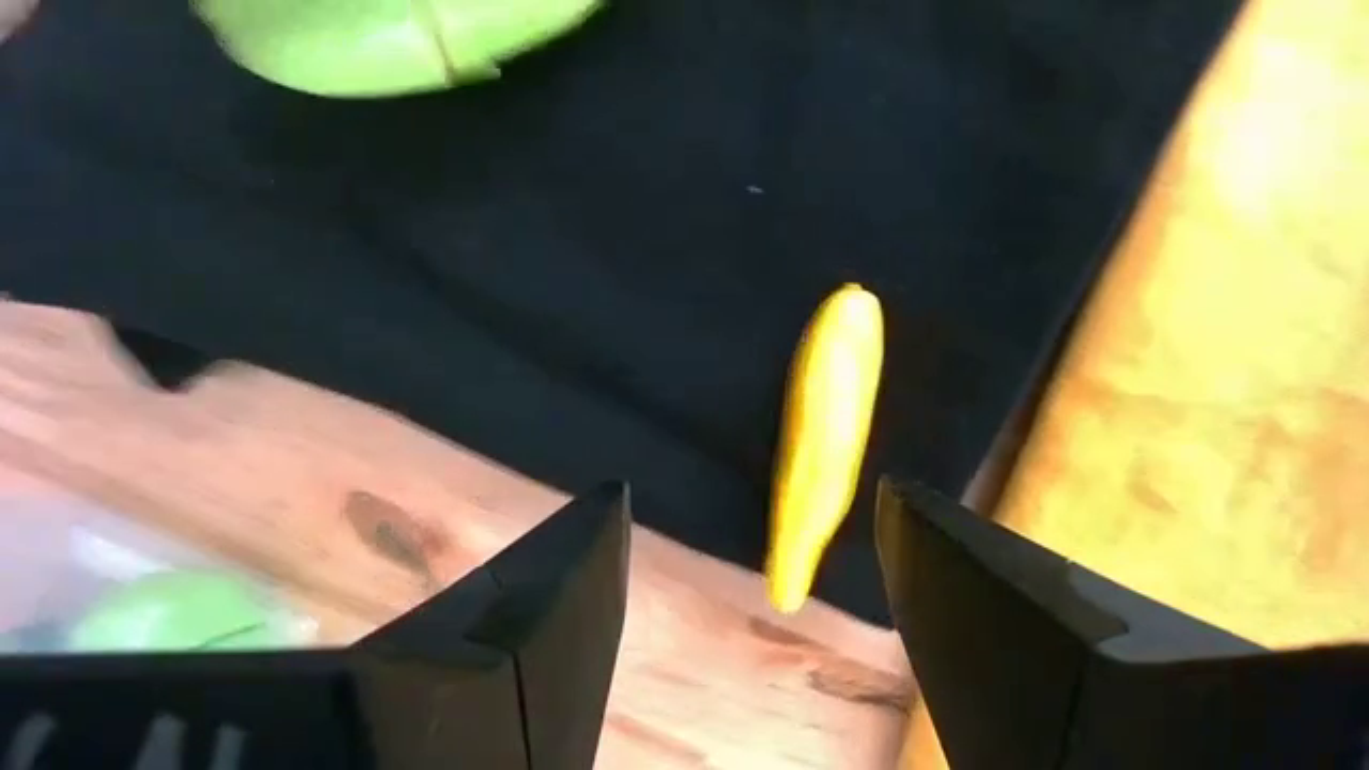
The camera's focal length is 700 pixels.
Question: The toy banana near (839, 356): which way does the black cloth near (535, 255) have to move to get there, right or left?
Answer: right

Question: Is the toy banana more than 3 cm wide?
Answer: no

